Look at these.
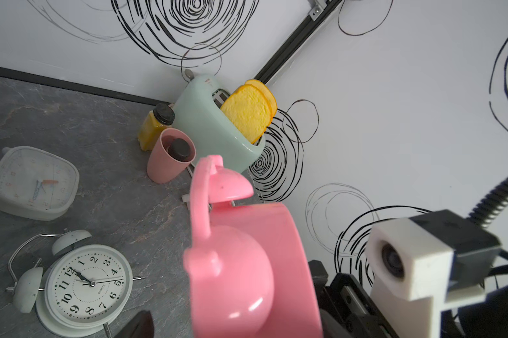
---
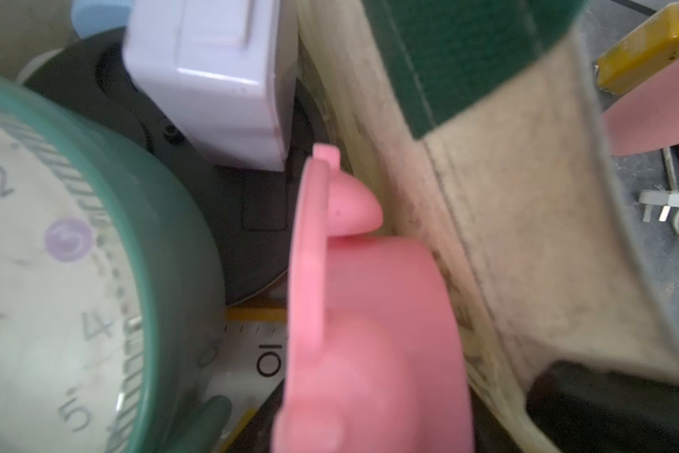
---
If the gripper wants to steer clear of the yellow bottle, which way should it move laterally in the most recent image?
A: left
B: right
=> A: left
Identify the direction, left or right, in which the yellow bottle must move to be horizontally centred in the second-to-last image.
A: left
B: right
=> B: right
